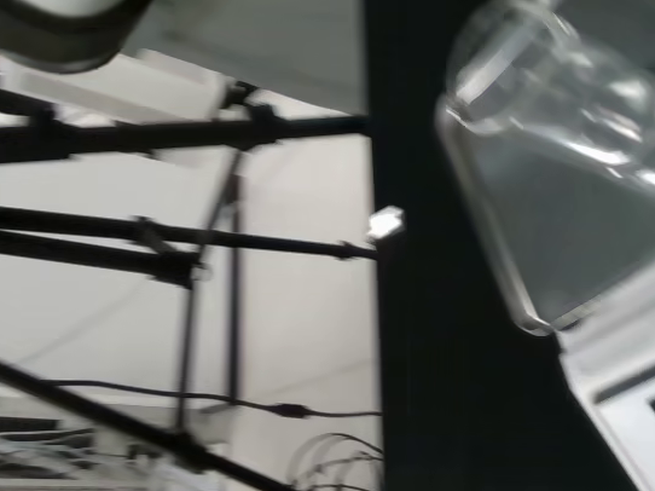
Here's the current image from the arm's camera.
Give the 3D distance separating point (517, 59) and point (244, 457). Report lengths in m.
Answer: 1.87
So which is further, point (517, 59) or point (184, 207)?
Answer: point (184, 207)
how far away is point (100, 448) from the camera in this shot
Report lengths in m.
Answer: 1.95
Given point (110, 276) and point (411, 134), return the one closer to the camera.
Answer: point (411, 134)
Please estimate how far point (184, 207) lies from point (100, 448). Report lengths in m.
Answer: 0.72
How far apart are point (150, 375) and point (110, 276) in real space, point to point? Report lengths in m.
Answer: 0.31
